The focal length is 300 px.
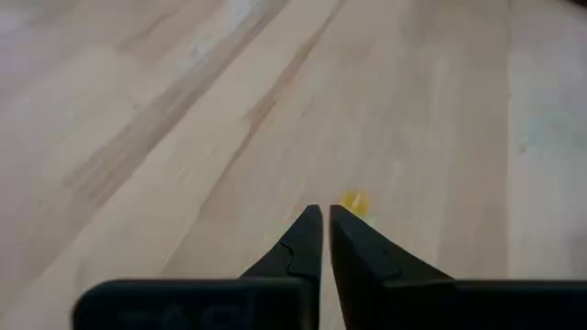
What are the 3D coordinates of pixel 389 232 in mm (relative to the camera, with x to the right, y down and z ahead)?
(60, 43, 190)

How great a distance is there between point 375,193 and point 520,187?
0.128 meters

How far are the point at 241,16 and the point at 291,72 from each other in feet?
0.270

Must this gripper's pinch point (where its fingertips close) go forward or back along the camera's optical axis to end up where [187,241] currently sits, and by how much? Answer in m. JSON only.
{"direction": "forward", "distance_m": 0.053}

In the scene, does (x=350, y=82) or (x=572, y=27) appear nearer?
(x=350, y=82)

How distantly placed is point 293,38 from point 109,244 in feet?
0.726

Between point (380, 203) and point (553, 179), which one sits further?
point (553, 179)

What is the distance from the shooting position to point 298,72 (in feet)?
0.820

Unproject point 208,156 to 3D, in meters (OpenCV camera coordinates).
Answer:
(-0.056, -0.006, 0.192)

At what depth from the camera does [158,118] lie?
19.9 cm

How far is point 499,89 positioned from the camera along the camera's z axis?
0.298m

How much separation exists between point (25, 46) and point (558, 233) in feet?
1.343

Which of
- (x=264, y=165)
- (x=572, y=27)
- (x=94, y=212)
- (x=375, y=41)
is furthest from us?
(x=572, y=27)

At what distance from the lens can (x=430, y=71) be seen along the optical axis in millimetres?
289

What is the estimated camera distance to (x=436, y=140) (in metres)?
0.242

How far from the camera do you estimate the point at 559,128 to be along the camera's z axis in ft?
0.930

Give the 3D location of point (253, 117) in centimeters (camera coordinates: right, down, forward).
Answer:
(-3.0, -3.5, 21.5)

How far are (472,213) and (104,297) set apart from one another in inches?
9.13

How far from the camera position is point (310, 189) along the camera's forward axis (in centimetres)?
19.4

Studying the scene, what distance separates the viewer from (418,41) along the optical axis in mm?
313

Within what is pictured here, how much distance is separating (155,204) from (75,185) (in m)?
0.045

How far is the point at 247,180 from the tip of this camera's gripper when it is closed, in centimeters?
9.0

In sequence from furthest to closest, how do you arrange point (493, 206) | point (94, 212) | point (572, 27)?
point (572, 27) > point (493, 206) > point (94, 212)

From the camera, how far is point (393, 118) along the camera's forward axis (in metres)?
0.245

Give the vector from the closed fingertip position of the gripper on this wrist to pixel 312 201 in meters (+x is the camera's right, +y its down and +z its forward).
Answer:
(0.000, 0.004, 0.081)

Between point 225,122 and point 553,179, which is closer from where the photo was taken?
point 225,122

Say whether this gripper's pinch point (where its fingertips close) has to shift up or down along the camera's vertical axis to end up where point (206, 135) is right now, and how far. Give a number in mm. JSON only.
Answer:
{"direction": "up", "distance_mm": 39}
